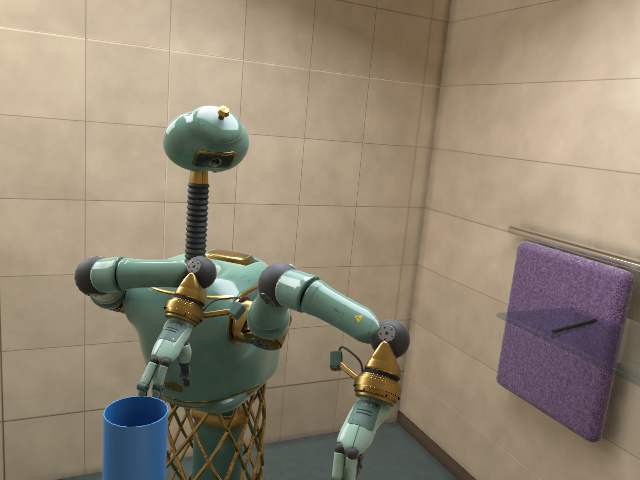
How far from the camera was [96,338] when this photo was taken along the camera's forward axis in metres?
2.297

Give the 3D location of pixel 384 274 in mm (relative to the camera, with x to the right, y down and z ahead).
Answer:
(328, 175, 2829)

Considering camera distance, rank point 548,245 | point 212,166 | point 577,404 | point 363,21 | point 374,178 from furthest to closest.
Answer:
point 374,178 > point 363,21 > point 548,245 > point 577,404 > point 212,166

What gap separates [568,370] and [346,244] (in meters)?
1.147

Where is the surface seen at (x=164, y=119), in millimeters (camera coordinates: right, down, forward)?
(-621, -481, 2220)

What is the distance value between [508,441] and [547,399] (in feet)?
1.351

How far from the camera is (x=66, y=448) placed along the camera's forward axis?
92.34 inches

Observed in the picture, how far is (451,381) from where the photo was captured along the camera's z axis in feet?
8.722

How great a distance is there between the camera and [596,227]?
193.6 centimetres

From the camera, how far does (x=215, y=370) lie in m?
1.134

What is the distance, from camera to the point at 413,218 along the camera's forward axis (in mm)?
2828

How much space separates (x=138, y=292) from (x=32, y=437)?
1.559 m

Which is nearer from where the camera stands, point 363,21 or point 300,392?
point 363,21

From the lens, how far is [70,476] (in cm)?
237.9

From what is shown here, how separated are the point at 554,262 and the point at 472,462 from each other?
3.574 ft

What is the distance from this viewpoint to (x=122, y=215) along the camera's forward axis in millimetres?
2234

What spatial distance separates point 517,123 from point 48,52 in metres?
1.813

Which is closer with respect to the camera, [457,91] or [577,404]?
[577,404]

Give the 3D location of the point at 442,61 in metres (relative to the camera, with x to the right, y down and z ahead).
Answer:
(0.594, -0.865, 2.697)

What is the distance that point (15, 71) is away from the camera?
1974mm

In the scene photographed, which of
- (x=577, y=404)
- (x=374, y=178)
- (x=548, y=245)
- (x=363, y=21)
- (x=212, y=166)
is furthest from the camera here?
(x=374, y=178)

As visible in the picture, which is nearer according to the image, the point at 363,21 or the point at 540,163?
the point at 540,163

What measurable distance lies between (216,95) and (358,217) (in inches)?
34.65
